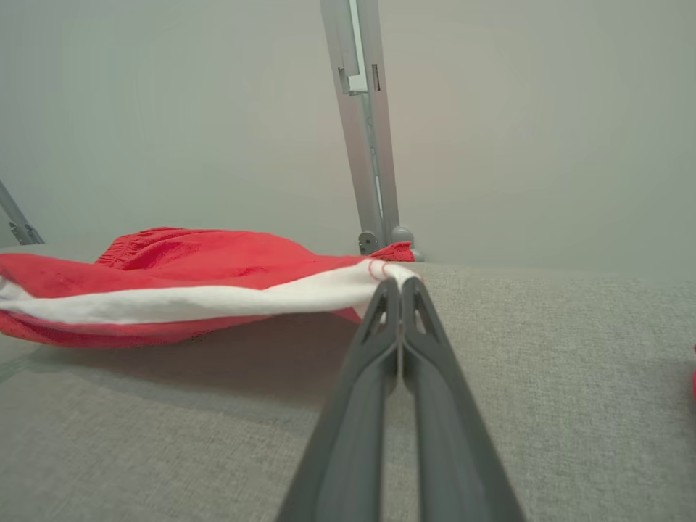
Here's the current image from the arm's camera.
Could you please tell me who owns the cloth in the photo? I can't tell from the photo.
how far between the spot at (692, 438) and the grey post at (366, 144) 44.9 cm
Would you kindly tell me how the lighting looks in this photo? Soft and fairly even.
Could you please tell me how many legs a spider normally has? Eight legs.
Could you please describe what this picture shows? A gripper's jaws are closed on the edge of a red and white piece of fabric above a grey, textured surface, with a pale wall and metal posts behind.
